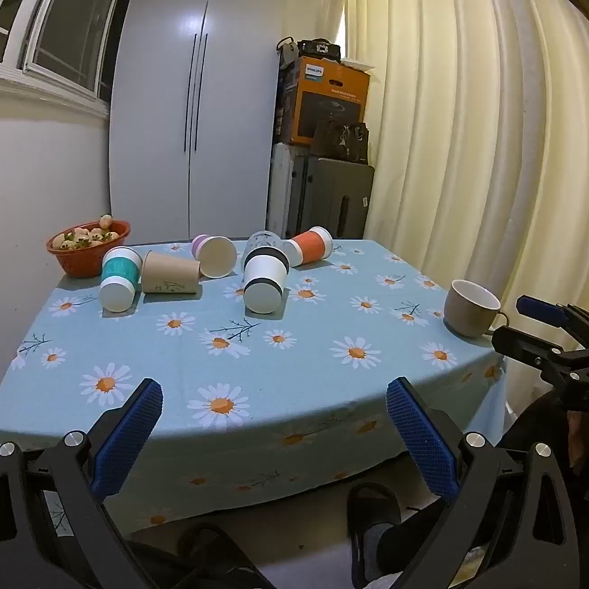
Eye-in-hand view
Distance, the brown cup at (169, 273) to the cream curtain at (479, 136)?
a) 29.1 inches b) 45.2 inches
b
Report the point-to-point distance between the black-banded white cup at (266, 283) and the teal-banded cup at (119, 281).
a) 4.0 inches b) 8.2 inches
b
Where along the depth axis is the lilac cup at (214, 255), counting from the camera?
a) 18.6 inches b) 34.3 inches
a
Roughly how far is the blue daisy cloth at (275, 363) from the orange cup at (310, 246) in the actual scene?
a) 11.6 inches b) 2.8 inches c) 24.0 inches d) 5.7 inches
a
